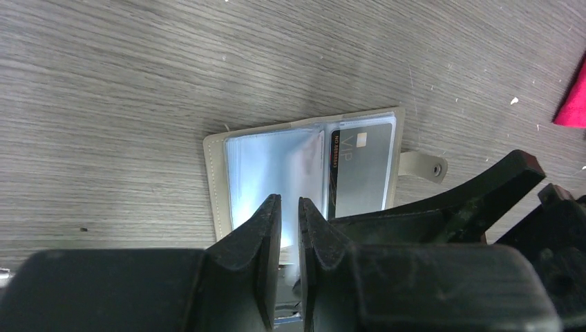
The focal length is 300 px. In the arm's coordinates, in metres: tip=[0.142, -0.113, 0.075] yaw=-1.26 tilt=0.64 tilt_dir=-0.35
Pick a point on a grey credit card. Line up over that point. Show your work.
Grey credit card: pixel (361, 144)
Where the gripper would land: (249, 162)
Error right in the picture: about 0.086 m
Error up in the picture: about 0.003 m
Picture right, in the arm's axes = (cos(yaw), sin(yaw)) = (cos(-1.26), sin(-1.26)) = (0.306, -0.952)
Picture up, in the arm's axes = (-sin(yaw), cos(yaw)) = (0.952, 0.306)
Move = error right * picture right + error up * picture up = 0.086 * (0.306, -0.952) + 0.003 * (0.952, 0.306) = (0.029, -0.081) m
Target = tip + move = (0.142, -0.113) + (0.029, -0.081) = (0.171, -0.194) m
Distance to move = sqrt(0.029^2 + (-0.081)^2) = 0.086 m
Lined up already (within 0.02 m)? 0.086 >= 0.02, so no
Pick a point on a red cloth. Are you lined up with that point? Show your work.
Red cloth: pixel (570, 117)
Where the gripper would land: (249, 162)
Error right in the picture: about 0.354 m
Error up in the picture: about 0.004 m
Picture right, in the arm's axes = (cos(yaw), sin(yaw)) = (cos(-1.26), sin(-1.26)) = (0.306, -0.952)
Picture up, in the arm's axes = (-sin(yaw), cos(yaw)) = (0.952, 0.306)
Move = error right * picture right + error up * picture up = 0.354 * (0.306, -0.952) + 0.004 * (0.952, 0.306) = (0.112, -0.336) m
Target = tip + move = (0.142, -0.113) + (0.112, -0.336) = (0.254, -0.449) m
Distance to move = sqrt(0.112^2 + (-0.336)^2) = 0.354 m
Lined up (within 0.02 m)? 0.354 >= 0.02, so no
